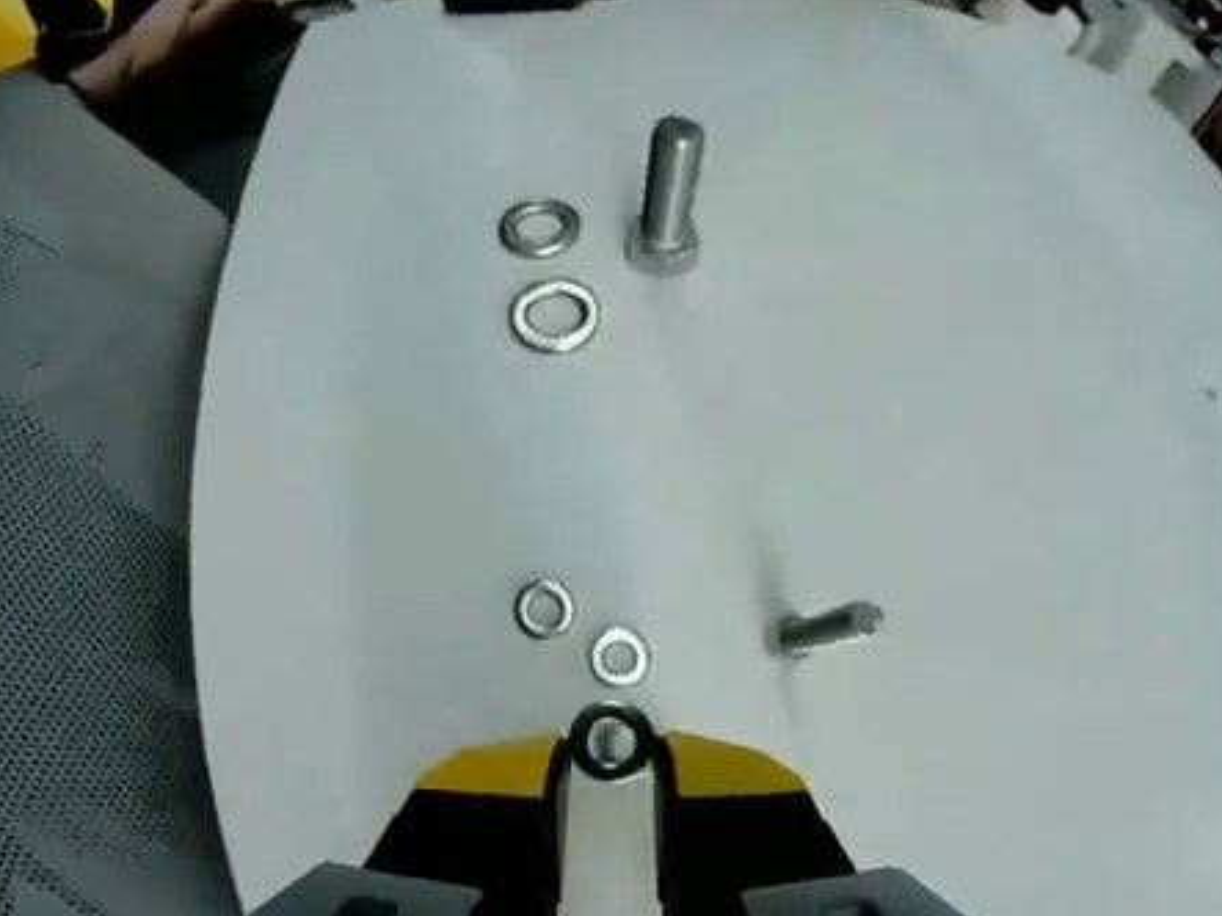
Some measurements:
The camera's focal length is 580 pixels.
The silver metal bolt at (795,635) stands 2.5in high.
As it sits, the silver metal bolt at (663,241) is 2.7in tall.
